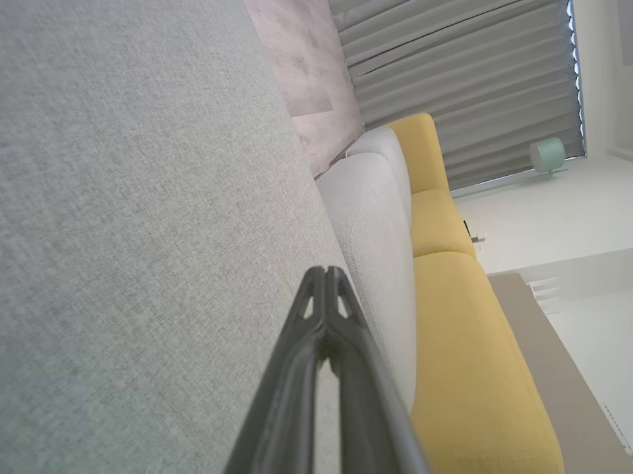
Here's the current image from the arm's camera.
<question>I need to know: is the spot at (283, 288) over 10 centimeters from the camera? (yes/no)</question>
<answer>yes</answer>
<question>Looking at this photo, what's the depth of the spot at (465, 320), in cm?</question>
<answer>approx. 114.3 centimeters</answer>
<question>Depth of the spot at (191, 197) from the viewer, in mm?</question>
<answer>approx. 175 millimeters</answer>
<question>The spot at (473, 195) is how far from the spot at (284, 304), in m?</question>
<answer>approx. 3.392 meters</answer>
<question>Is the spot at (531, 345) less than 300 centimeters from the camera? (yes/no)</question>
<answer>yes</answer>
